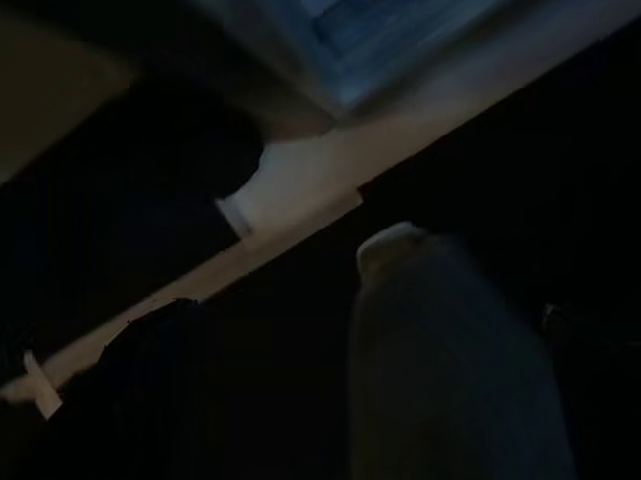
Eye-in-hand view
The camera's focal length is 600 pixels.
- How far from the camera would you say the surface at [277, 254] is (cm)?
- Depth: 55.0 centimeters.
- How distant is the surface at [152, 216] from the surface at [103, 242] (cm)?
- I get 5.6 centimeters.
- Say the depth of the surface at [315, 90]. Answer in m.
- 0.332 meters from the camera.
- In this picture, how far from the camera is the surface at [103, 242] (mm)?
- The surface at [103, 242] sits about 573 millimeters away.
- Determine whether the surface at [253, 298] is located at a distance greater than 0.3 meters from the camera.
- yes
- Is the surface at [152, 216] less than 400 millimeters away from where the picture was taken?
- no
